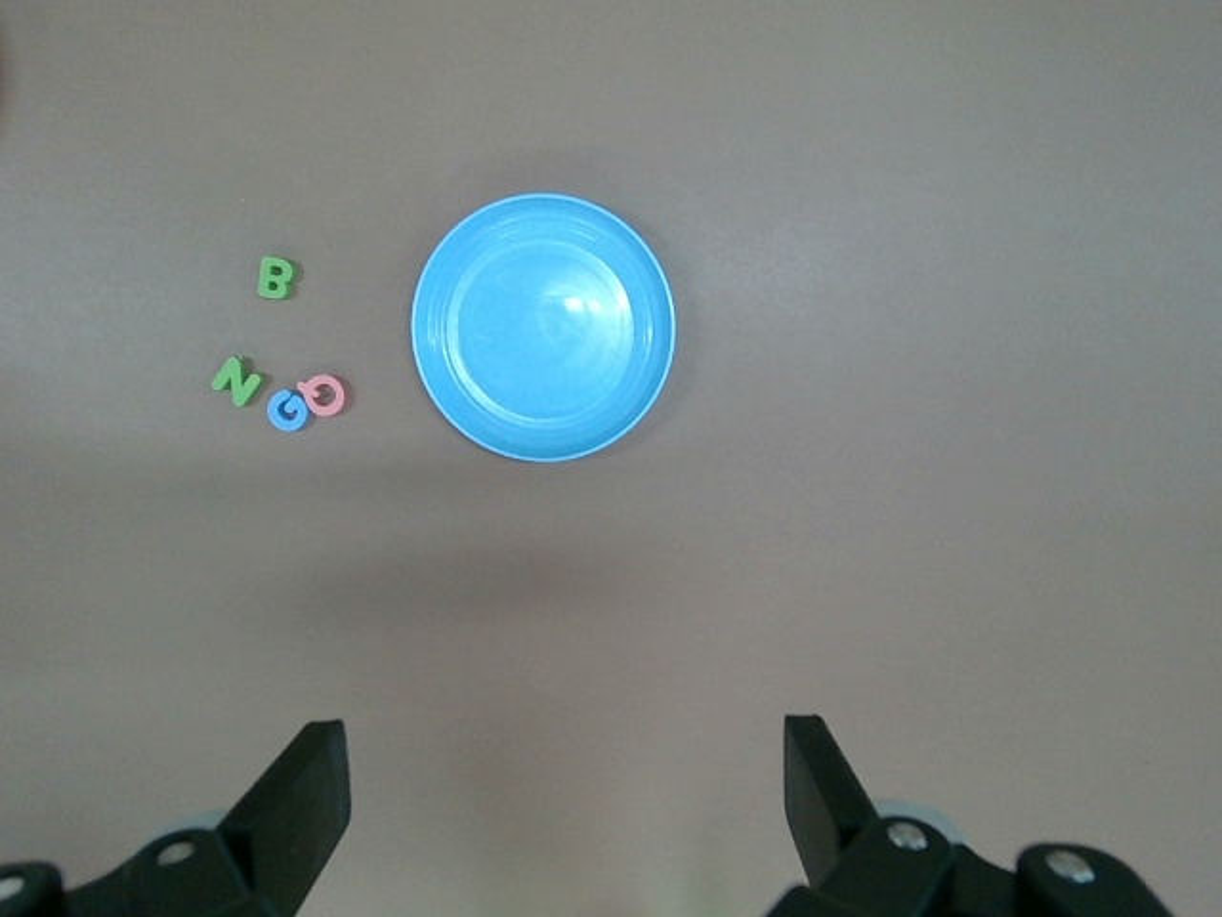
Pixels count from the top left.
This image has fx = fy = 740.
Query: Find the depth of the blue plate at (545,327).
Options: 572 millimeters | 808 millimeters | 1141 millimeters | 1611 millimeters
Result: 572 millimeters
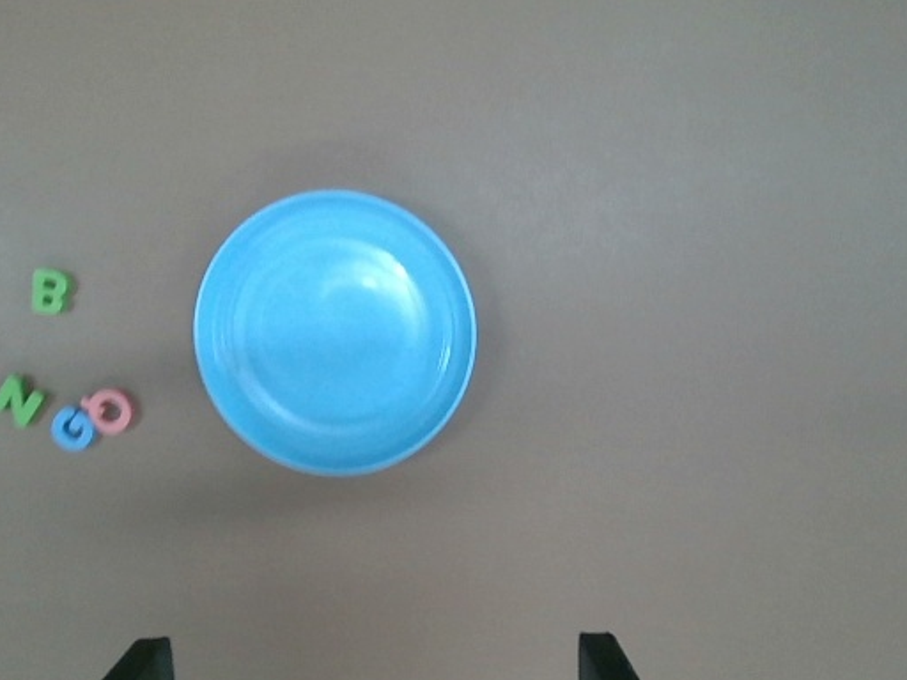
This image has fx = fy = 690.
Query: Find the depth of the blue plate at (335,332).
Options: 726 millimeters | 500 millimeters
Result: 500 millimeters
